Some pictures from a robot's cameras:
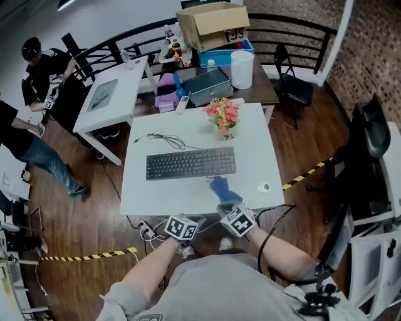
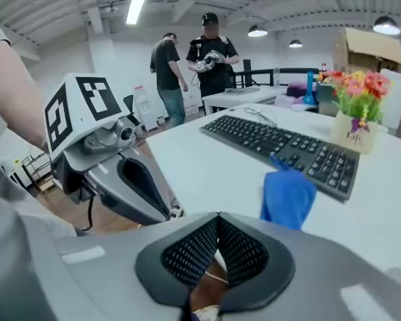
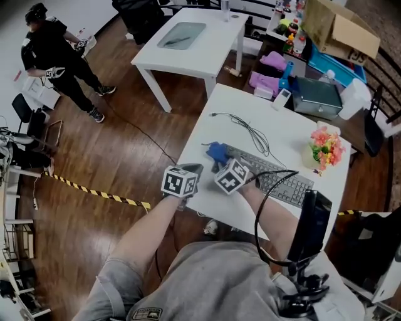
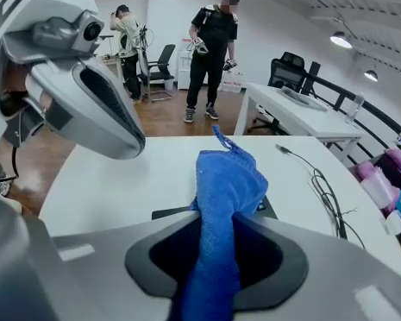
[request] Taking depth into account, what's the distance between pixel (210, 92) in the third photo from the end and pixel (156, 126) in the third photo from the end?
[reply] Around 2.22m, point to point.
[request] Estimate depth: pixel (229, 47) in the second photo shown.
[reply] About 1.06m.
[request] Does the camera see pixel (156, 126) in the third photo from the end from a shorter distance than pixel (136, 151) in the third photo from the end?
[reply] nope
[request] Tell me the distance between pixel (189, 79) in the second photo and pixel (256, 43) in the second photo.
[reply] Just about 2.78m.
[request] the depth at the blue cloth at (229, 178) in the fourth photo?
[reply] Roughly 0.11m from the viewpoint.
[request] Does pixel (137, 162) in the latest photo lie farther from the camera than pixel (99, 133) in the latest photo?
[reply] yep
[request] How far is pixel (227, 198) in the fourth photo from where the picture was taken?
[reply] 0.10m, roughly.
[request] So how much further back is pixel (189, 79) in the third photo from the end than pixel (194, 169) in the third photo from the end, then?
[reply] Approximately 2.91m.
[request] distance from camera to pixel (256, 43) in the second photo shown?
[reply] That's 3.15m.
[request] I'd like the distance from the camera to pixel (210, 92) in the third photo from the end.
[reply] Somewhere near 1.32m.
